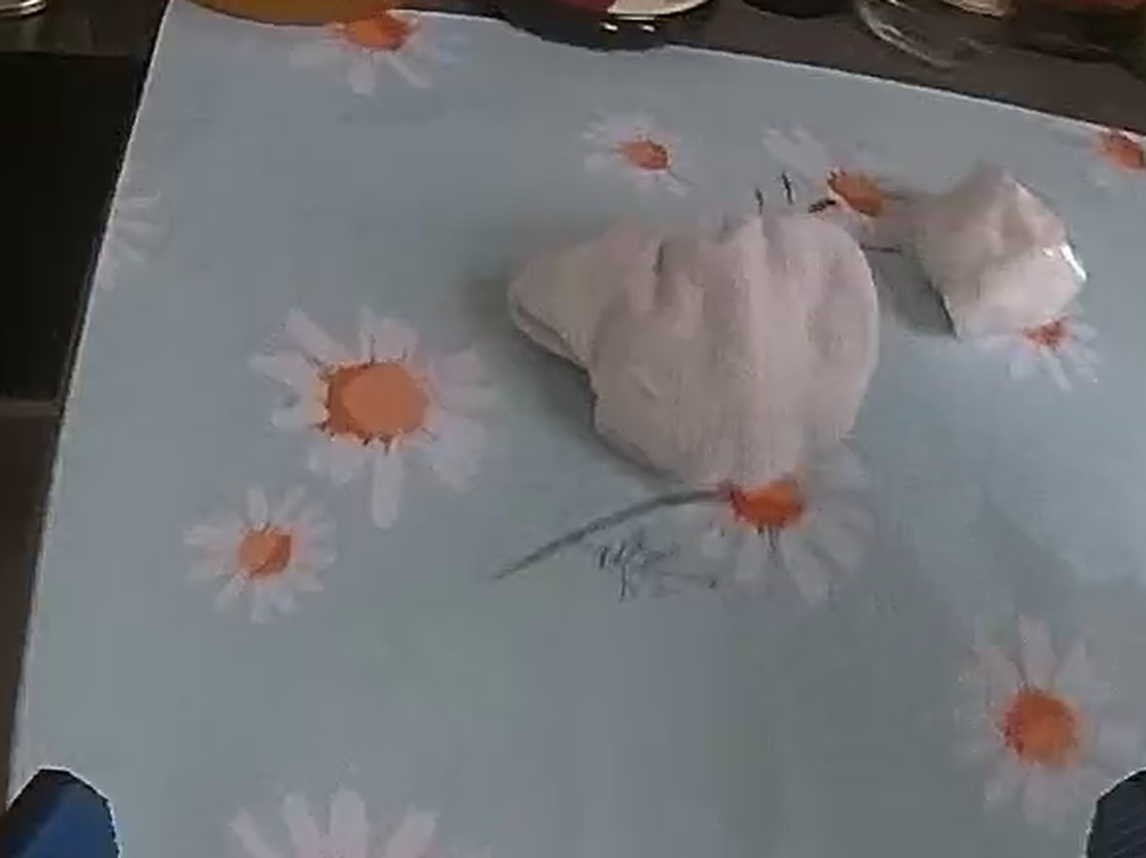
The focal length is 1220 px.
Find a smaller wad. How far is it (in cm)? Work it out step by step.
Position in the image: (1001, 252)
Opposite edges: (925, 191), (1058, 326)
Span in the image = sqrt((1058 - 925)**2 + (326 - 191)**2) = 190 px
True span ~ 6.1 cm
Depth = focal length * true span / span in the image = 1220 * 6.1 / 190 = 39.2 cm
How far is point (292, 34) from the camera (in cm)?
38.3
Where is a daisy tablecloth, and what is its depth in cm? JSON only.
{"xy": [804, 711], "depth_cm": 29.2}
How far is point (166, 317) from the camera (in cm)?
30.8
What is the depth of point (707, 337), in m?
0.286
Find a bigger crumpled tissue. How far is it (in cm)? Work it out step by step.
Position in the image: (725, 347)
Opposite edges: (581, 375), (880, 332)
Span in the image = sqrt((880 - 581)**2 + (375 - 332)**2) = 302 px
True span ~ 7.6 cm
Depth = focal length * true span / span in the image = 1220 * 7.6 / 302 = 30.7 cm
